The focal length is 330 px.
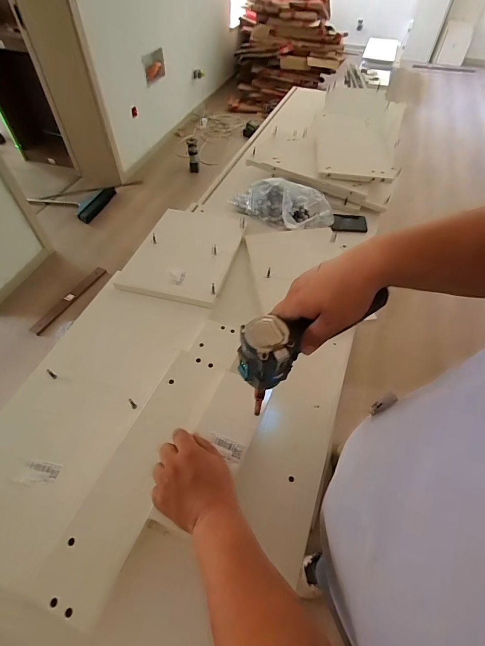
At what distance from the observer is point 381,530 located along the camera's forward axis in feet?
0.96

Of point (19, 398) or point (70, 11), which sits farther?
point (70, 11)

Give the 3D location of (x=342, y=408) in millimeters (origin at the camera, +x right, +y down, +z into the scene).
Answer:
(443, 379, 1464)

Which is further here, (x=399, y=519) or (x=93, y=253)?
(x=93, y=253)

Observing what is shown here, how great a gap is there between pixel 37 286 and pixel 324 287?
2422 mm

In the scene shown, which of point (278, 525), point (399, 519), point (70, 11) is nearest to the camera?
point (399, 519)

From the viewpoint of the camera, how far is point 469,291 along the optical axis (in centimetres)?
37.0

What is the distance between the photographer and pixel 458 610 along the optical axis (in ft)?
0.61

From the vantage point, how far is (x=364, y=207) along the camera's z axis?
41.72 inches

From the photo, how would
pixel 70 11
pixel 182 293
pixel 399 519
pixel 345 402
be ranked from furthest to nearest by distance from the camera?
1. pixel 70 11
2. pixel 345 402
3. pixel 182 293
4. pixel 399 519

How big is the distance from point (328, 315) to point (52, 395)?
0.59m

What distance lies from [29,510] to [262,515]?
39.3 cm

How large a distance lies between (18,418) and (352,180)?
1.10m

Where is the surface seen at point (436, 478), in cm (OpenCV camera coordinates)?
(15.1, 12.2, 25.9)

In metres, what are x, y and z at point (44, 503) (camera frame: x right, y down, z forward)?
(-0.324, 0.295, 0.541)

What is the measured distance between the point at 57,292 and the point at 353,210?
2.10m

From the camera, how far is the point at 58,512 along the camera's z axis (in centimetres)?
52.6

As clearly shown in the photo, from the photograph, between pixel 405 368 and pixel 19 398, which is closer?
pixel 19 398

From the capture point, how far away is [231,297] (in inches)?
31.71

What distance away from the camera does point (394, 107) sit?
5.270 feet

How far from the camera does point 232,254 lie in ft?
2.89

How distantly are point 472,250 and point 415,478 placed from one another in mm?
234

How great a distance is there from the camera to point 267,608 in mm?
299
